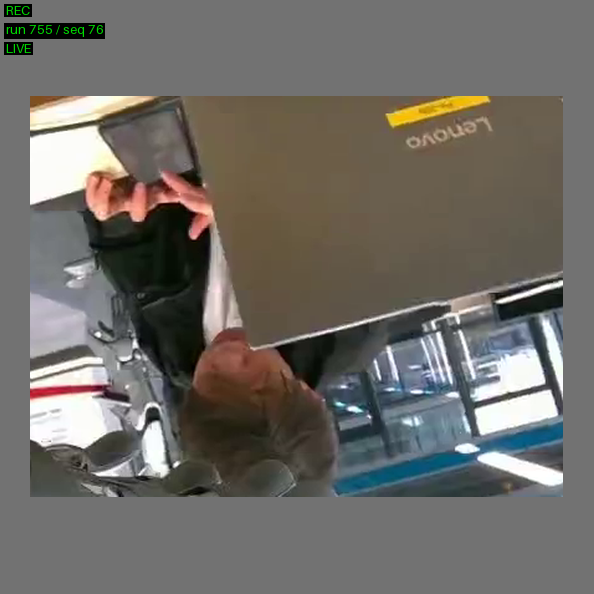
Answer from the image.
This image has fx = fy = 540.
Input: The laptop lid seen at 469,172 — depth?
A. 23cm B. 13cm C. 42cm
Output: C
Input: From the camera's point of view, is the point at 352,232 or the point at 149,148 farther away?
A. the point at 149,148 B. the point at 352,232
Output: A
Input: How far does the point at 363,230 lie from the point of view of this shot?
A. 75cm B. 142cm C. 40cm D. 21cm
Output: C
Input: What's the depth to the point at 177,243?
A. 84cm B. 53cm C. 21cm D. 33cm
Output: A
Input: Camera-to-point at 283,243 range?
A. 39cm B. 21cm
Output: A
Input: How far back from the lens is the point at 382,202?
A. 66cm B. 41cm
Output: B
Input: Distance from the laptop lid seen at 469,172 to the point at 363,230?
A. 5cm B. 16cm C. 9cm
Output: C
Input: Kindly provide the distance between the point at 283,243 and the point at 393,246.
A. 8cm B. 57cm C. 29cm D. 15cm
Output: A
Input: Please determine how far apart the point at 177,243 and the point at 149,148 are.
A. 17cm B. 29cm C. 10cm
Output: B
